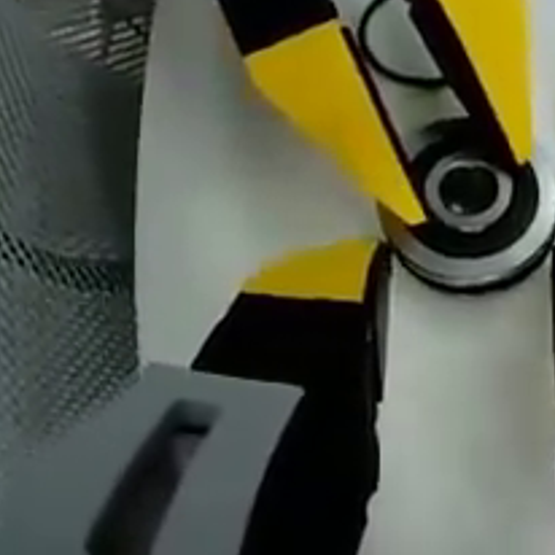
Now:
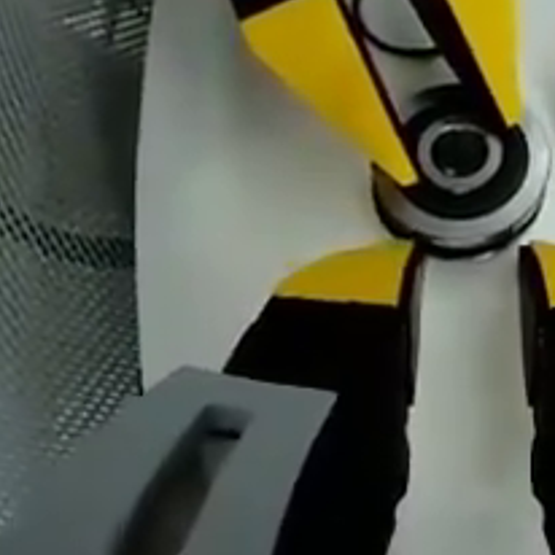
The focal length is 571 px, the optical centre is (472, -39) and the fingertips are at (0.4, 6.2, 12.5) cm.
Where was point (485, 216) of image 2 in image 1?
[495, 254]
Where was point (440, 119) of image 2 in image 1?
[448, 155]
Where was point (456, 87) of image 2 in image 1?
[465, 121]
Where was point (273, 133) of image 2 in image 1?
[276, 168]
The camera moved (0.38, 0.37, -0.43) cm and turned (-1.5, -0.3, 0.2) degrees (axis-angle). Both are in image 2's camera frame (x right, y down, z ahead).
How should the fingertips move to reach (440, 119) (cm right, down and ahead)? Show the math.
Same point in image 1: (448, 155)
Lens distortion: too large to triangulate
Depth by eye ≈ 13.1 cm
Right of the camera = (x − centre x) × depth ÷ focal length = (440 − 472) × 13.1 ÷ 571 = -0.7 cm
Down from the camera = (y − centre y) × depth ÷ focal length = (119 − (-39)) × 13.1 ÷ 571 = 3.6 cm
From the fingertips = (right, down, depth) − fingertips = (-0.7, 3.6, 13.1) − (0.4, 6.2, 12.5) = (-1.1, -2.6, 0.6) cm
Between the fingers? no
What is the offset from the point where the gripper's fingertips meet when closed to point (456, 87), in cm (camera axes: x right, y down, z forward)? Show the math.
Same point in image 1: (465, 121)
Lens distortion: too large to triangulate
Depth by eye ≈ 13.9 cm
Right of the camera = (x − centre x) × depth ÷ focal length = (456 − 472) × 13.9 ÷ 571 = -0.4 cm
Down from the camera = (y − centre y) × depth ÷ focal length = (87 − (-39)) × 13.9 ÷ 571 = 3.1 cm
From the fingertips = (right, down, depth) − fingertips = (-0.4, 3.1, 13.9) − (0.4, 6.2, 12.5) = (-0.8, -3.1, 1.4) cm
Between the fingers? no
